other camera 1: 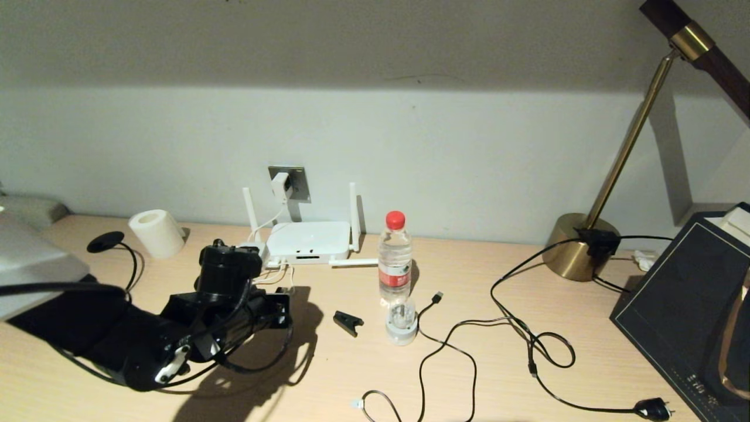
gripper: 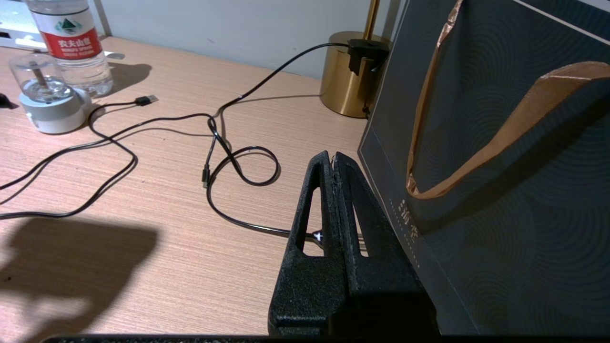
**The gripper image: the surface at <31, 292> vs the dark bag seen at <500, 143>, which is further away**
the surface at <31, 292>

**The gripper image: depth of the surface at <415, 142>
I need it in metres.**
0.261 meters

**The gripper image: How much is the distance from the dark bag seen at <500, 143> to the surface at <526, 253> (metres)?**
0.075 meters

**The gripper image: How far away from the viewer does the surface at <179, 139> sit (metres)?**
0.417 meters

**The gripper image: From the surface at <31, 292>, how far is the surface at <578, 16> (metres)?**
0.419 meters

